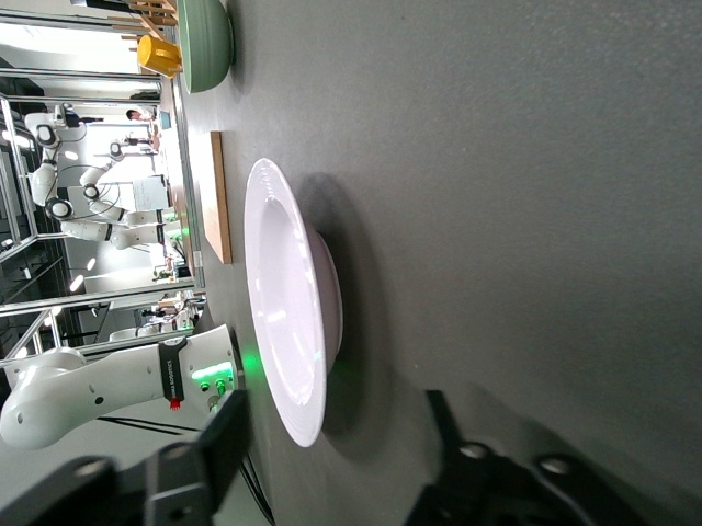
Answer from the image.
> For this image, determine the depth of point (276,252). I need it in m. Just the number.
0.38
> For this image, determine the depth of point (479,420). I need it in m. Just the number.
0.17
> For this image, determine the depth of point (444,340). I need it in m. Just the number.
0.19
